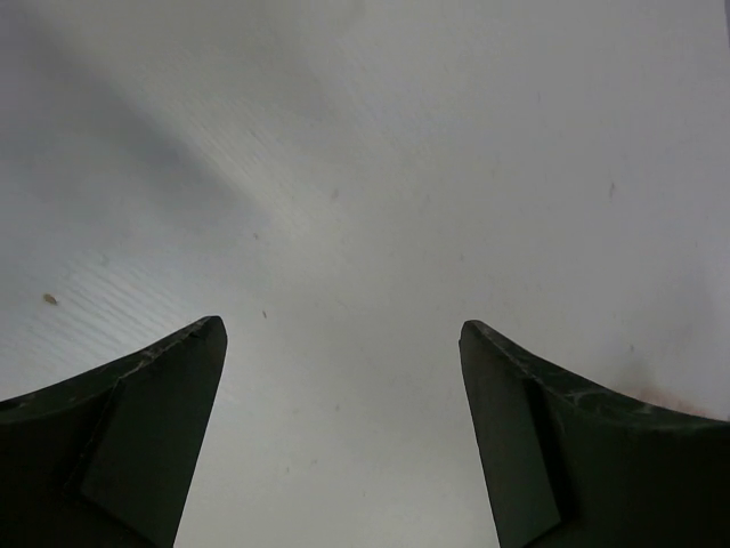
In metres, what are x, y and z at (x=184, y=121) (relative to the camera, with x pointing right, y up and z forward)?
(-0.082, 0.074, 0.211)

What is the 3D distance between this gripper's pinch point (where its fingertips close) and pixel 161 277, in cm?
12.5

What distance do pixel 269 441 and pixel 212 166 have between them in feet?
0.59

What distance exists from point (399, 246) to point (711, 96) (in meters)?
0.34

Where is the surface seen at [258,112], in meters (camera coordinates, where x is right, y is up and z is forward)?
(-0.049, 0.084, 0.225)

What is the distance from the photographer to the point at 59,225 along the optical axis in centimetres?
20.1

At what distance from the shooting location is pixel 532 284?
36.6cm

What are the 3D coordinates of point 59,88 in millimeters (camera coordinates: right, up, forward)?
(-124, 80, 186)

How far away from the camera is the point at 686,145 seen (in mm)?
403

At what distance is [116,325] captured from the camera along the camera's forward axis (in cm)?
22.7

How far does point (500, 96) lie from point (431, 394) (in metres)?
0.22

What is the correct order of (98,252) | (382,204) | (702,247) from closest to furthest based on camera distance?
1. (98,252)
2. (382,204)
3. (702,247)

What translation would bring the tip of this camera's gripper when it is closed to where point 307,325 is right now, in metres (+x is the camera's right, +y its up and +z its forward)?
(-0.025, -0.013, 0.130)

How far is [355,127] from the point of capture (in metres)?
0.25

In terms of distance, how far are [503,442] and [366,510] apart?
0.30 m

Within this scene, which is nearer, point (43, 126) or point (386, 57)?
point (43, 126)

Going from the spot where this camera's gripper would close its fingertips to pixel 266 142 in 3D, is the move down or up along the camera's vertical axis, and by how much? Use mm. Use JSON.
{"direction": "up", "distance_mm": 87}

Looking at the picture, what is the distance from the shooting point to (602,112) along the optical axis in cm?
33.9

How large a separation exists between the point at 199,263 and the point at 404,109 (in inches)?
5.75

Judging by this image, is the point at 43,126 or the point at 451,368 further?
the point at 451,368

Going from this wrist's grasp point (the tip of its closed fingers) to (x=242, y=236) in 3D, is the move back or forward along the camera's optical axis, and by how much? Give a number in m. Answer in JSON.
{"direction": "forward", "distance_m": 0.093}

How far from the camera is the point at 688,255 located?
1.534 ft

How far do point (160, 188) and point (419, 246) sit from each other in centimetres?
16.2

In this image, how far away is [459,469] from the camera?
1.323ft

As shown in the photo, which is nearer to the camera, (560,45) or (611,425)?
(611,425)

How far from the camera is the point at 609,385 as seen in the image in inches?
18.85

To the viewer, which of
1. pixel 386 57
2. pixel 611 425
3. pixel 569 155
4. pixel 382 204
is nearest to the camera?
pixel 611 425
